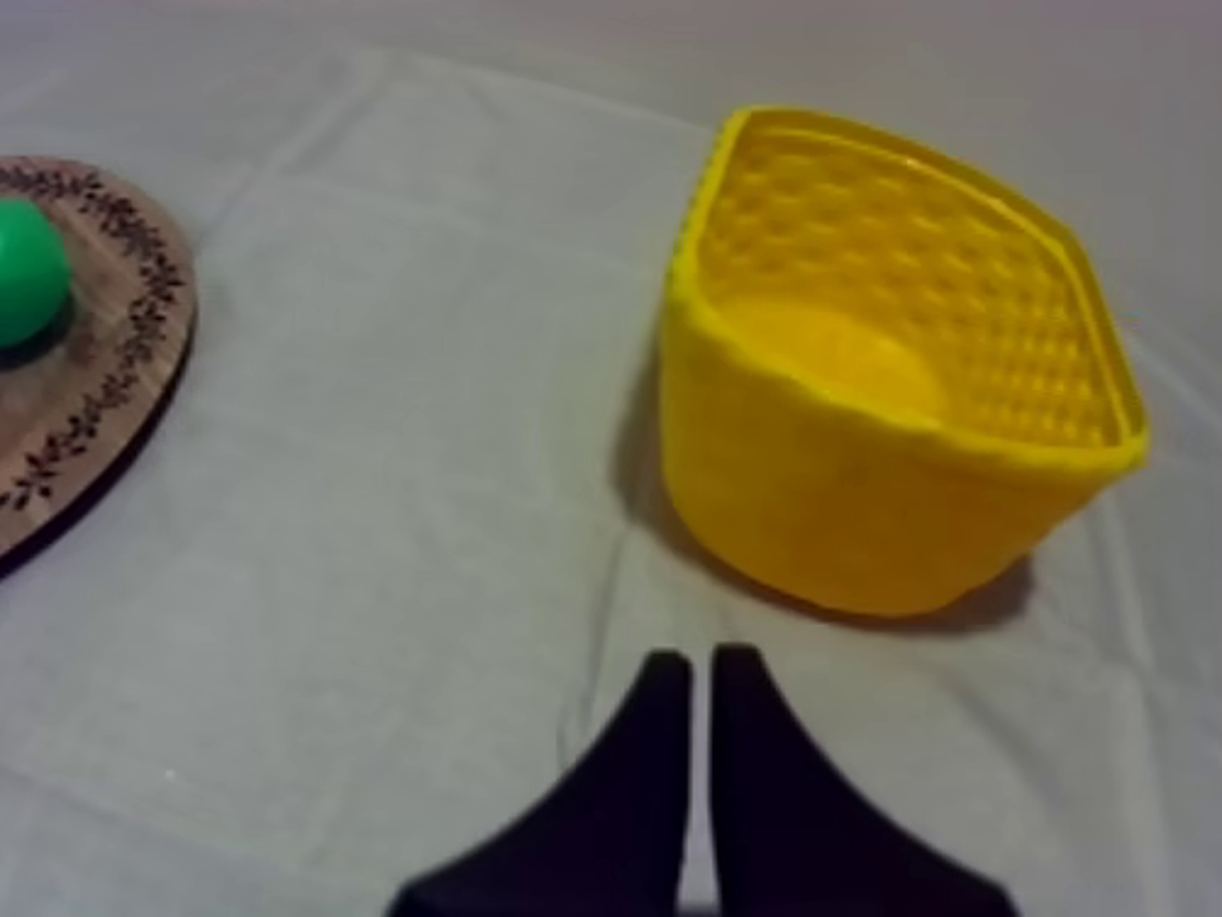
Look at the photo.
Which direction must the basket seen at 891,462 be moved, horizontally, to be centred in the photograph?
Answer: Left
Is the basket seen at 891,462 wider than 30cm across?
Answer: Nope
